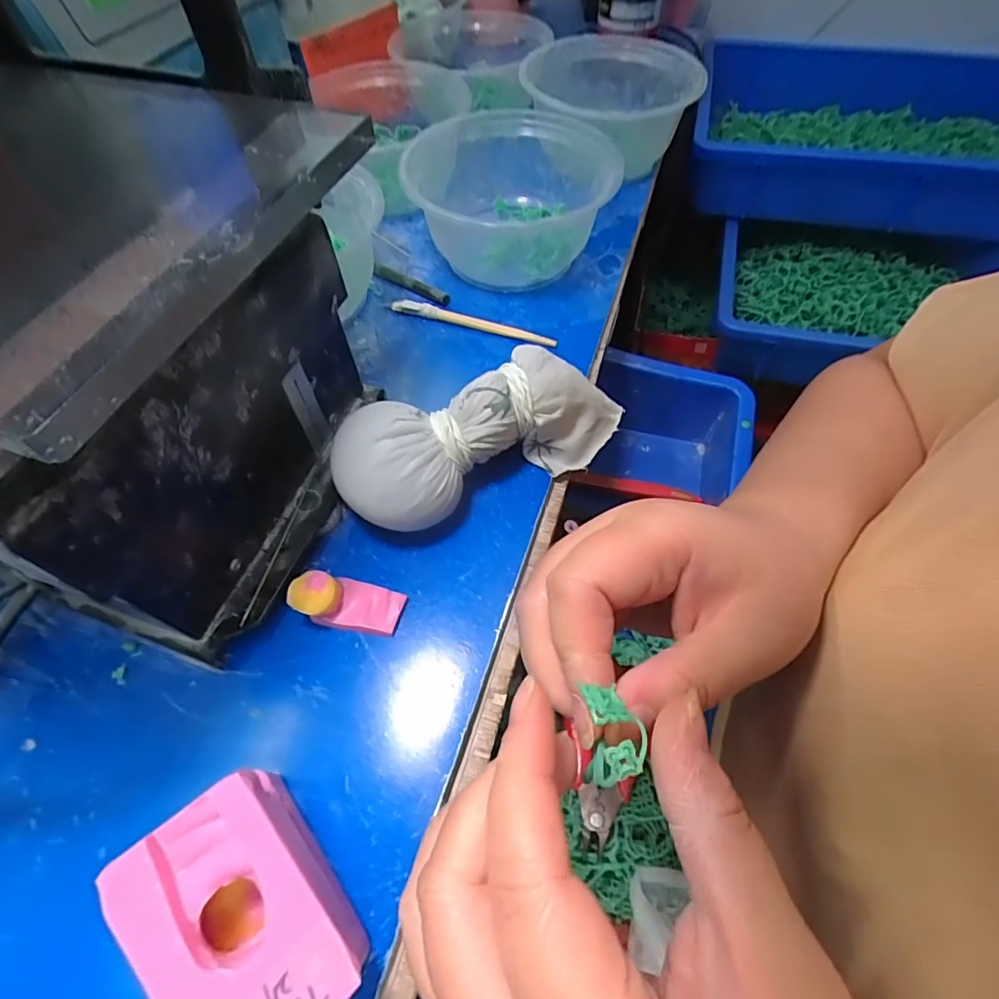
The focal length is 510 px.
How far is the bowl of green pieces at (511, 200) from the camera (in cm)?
35.3
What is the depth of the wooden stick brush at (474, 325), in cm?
32.6
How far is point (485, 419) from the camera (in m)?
0.228
